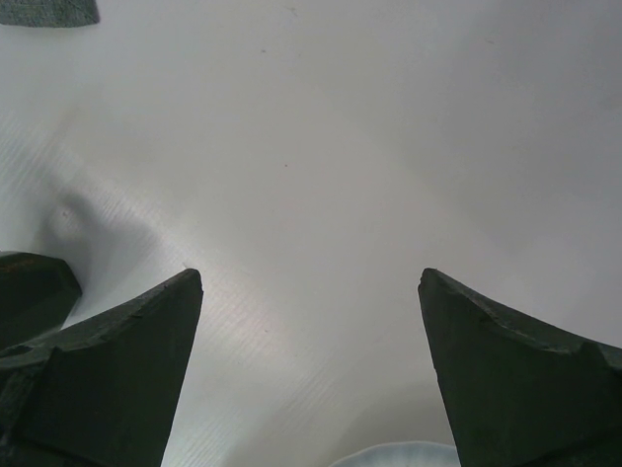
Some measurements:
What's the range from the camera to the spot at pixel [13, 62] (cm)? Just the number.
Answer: 29.9
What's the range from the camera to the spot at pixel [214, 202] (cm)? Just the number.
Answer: 29.9
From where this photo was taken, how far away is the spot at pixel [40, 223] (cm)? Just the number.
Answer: 31.7
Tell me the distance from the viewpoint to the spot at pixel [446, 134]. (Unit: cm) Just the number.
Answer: 27.4
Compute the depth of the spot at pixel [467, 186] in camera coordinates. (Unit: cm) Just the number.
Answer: 27.7
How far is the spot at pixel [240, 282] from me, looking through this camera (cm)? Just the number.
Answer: 30.6
